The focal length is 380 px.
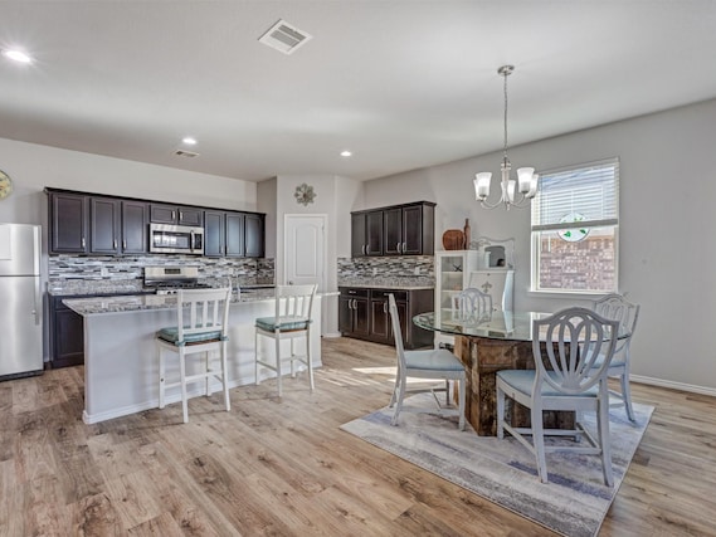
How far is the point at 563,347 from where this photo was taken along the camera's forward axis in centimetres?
211

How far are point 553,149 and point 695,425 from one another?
3090mm

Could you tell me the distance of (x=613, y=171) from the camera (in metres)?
4.13

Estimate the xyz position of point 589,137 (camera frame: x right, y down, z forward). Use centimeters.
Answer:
(257, -145, 425)

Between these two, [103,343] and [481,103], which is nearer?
[103,343]

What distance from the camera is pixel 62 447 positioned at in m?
2.46

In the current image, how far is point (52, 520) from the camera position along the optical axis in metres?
1.77

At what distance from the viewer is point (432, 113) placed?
3.80m

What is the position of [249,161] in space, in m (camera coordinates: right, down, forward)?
(-1.58, -1.56, 5.47)

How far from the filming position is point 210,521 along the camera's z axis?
178 centimetres

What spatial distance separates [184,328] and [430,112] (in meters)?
3.04

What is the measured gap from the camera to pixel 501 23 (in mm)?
2386

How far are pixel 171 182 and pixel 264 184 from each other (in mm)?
1514

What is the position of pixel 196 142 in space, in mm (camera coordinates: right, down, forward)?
(-1993, -1555, 4624)

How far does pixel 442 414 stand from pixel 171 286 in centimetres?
439

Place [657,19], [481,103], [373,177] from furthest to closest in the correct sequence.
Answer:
[373,177], [481,103], [657,19]

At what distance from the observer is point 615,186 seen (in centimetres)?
410

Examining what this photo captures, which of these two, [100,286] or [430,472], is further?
[100,286]

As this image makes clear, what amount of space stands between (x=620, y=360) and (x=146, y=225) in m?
5.57

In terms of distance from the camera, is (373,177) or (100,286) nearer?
(100,286)

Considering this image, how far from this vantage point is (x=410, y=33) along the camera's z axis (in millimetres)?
2477

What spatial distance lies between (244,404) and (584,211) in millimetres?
4121

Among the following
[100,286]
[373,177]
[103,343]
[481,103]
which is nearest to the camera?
[103,343]
